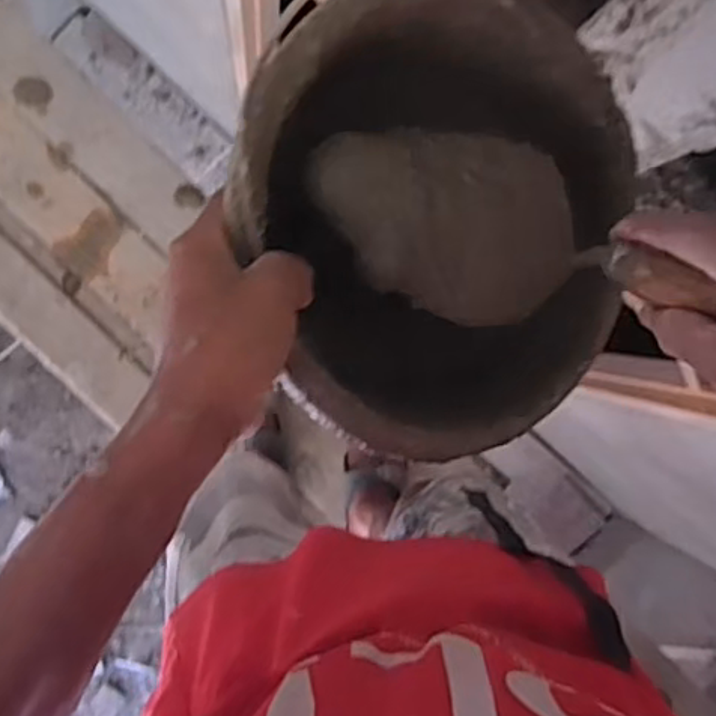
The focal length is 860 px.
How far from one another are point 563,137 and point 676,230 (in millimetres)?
133

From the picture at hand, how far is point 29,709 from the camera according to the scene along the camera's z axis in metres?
0.351

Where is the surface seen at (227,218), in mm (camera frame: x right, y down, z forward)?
(-62, -65, 404)

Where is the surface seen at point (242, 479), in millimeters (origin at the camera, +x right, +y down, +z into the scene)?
(-112, 116, 816)

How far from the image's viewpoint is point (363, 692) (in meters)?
0.359

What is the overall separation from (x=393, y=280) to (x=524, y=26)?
0.160 m

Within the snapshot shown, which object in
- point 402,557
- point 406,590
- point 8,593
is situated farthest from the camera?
point 402,557

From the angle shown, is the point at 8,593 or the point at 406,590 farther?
the point at 406,590

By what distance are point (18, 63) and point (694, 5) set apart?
1.046m

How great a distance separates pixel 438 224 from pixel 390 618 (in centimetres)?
22.0

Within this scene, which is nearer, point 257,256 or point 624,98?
point 257,256

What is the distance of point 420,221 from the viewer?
429 millimetres

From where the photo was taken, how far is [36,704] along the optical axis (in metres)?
0.353

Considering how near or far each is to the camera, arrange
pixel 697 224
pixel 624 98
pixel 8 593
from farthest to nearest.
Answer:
pixel 624 98 > pixel 697 224 > pixel 8 593

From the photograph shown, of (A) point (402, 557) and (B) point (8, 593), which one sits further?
(A) point (402, 557)

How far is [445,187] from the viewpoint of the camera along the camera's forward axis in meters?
0.438

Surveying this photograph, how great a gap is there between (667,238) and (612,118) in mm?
126

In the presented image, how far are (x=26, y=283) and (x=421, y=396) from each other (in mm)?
988

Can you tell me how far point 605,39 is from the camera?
0.798 metres

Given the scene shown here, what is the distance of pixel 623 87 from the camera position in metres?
0.827

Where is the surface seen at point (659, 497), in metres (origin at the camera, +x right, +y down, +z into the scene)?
(0.830, 0.388, 2.470)

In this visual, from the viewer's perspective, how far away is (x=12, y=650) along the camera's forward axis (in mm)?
340

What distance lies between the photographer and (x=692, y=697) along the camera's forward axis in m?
1.520
